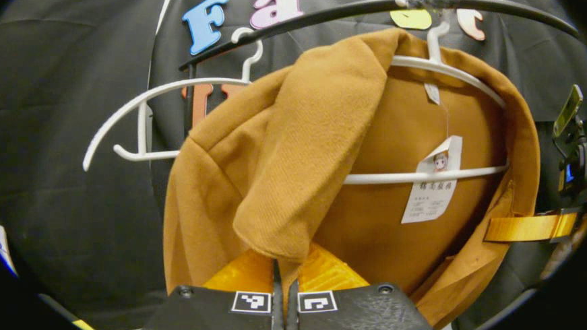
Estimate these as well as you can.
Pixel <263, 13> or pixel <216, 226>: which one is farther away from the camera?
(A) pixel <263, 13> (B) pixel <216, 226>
A
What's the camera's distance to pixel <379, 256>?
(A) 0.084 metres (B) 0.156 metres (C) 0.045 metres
B
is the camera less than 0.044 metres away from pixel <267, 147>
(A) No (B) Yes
A
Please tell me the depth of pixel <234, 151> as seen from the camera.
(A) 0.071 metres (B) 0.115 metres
B
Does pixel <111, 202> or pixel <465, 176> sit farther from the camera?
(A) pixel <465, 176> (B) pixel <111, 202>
B
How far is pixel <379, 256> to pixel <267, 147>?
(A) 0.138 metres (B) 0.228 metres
A
